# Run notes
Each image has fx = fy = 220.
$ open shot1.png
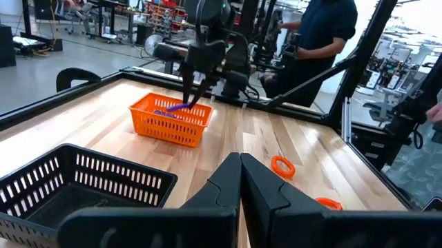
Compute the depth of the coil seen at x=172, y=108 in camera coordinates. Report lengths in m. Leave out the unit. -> 0.472
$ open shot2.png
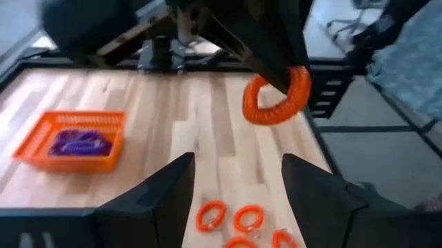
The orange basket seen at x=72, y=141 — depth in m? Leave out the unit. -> 0.401
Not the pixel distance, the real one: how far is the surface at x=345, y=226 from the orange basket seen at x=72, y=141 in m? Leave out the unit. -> 0.456
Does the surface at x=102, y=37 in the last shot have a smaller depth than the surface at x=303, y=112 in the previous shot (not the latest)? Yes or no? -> yes
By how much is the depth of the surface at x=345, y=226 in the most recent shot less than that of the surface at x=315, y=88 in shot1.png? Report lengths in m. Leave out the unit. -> 0.730
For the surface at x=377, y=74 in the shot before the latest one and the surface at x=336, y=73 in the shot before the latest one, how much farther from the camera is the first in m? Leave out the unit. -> 2.324
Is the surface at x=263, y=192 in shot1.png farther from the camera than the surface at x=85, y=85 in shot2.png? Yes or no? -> no
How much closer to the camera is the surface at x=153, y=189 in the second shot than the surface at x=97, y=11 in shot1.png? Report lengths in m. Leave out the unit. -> 4.268
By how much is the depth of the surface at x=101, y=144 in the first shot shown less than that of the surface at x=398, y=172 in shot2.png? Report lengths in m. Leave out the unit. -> 1.244
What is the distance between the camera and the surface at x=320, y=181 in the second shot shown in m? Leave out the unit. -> 0.076
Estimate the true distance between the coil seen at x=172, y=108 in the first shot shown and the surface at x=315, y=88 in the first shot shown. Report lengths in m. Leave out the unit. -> 0.549
